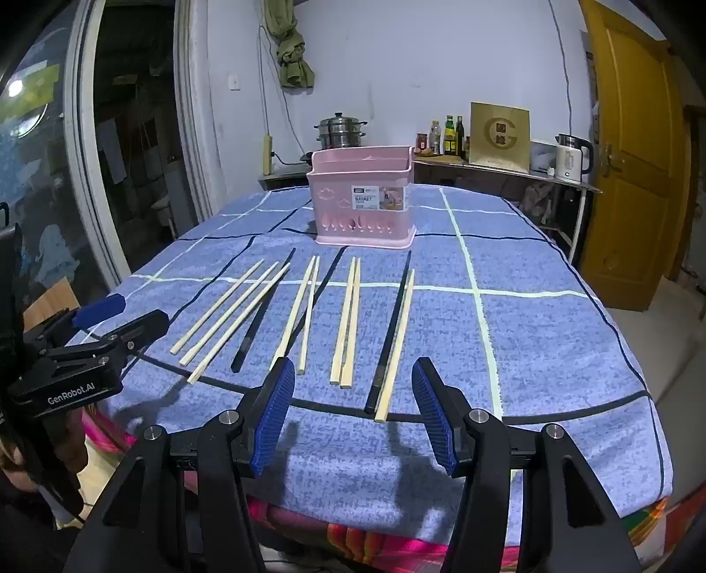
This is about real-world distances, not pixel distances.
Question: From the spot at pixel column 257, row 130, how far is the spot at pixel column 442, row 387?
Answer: 1630 millimeters.

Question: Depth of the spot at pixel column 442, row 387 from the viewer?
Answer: 90 millimeters.

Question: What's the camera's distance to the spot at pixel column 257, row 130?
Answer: 1269 millimeters.

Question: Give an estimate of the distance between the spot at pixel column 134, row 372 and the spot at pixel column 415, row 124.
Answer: 1774 millimeters.

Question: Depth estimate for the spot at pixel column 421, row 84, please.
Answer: 1244 millimeters.

